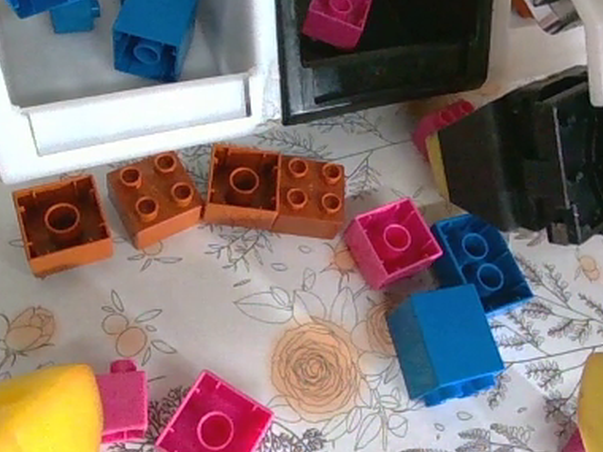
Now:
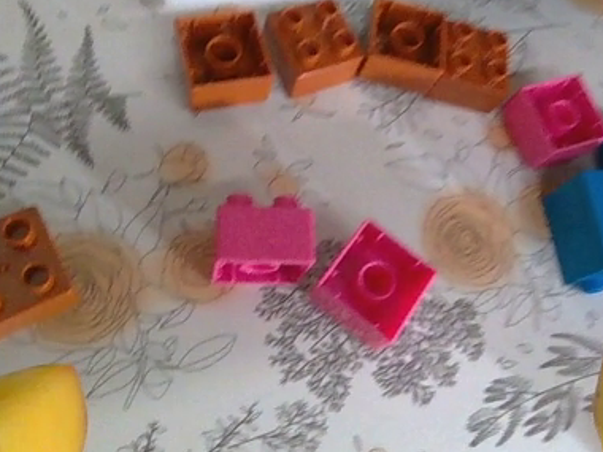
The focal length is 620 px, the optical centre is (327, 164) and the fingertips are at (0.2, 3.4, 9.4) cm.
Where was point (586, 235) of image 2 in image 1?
[422, 353]
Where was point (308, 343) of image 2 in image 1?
out of view
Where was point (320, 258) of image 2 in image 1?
[166, 411]
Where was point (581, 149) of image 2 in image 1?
[415, 269]
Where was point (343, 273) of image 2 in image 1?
[183, 427]
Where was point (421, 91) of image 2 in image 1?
[264, 227]
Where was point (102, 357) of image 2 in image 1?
out of view
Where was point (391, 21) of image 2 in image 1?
[228, 167]
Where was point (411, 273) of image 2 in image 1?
[249, 418]
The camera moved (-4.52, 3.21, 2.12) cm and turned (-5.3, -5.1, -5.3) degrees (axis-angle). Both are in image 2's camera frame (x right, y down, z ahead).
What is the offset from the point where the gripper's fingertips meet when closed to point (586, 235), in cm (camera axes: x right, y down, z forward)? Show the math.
Match in image 1: (422, 353)
Lens distortion: small
Without the rotation = (422, 353) rotated by (5.3, 5.1, 5.3) degrees = (461, 305)
Shift in x = 461 - 586 = -125 px
Pixels from centre = 461 - 327 = 134 px
Depth = (focal length * move right - pixels from centre * move ahead) / shift = (620 * (-4.52) - 134 * 2.12) / (-125) = (-2802.4 - 284.08) / (-125) = -3086.48 / (-125) = 24.7 cm
Right of the camera = (x - centre x) * depth / focal length = (586 - 327) * 24.7 / 620 = 10.3 cm
Down from the camera = (y - centre y) * depth / focal length = (235 - 164) * 24.7 / 620 = 2.8 cm
Offset = (right, down, depth) - fingertips = (10.3, 2.8, 24.7) - (0.2, 3.4, 9.4) = (10.1, -0.6, 15.3) cm
Would the fingertips close on that exact spot? no
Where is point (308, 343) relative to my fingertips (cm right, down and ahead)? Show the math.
Match in image 1: out of view, so can't triangulate
Depth by eye ≈ 22.0 cm
Right of the camera = (x - centre x) * depth / focal length = (308 - 327) * 22.0 / 620 = -0.7 cm
Down from the camera = (y - centre y) * depth / focal length = (343 - 164) * 22.0 / 620 = 6.4 cm
Offset = (right, down, depth) - fingertips = (-0.7, 6.4, 22.0) - (0.2, 3.4, 9.4) = (-0.9, 3.0, 12.6) cm
Would the fingertips close on that exact spot? no
